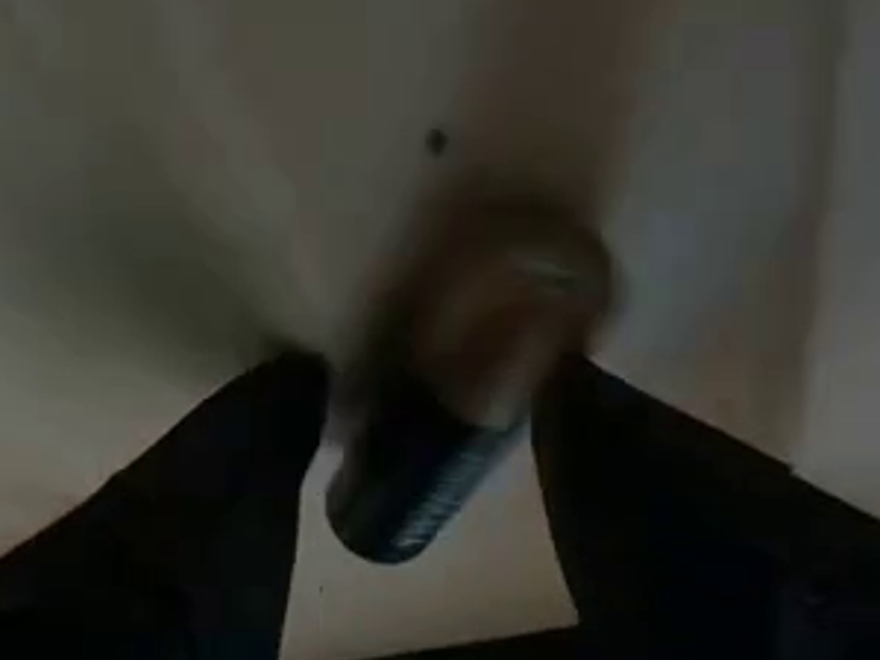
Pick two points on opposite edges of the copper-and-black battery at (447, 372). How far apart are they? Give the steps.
True size ≈ 1.7 cm
Edge pixels: (392, 331), (521, 428)
Size in pixels = √((521 − 392)² + (428 − 331)²) = 161 px
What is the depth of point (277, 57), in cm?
7.0
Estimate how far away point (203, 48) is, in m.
0.069
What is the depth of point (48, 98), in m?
0.072
